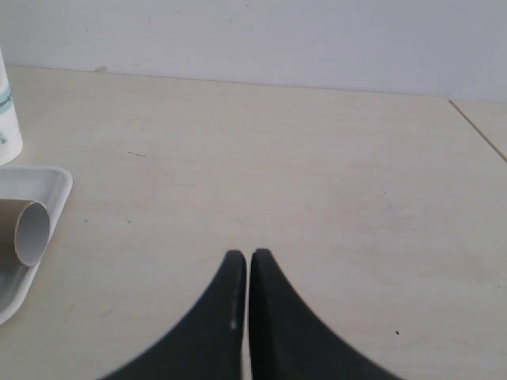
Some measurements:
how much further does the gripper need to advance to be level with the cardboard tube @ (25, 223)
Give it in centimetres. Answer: 17.9 cm.
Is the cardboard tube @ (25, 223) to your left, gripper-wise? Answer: Yes.
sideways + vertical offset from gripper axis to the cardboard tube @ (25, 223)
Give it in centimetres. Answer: Left by 17.6 cm, then down by 7.3 cm.
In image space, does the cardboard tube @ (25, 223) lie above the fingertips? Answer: Yes.
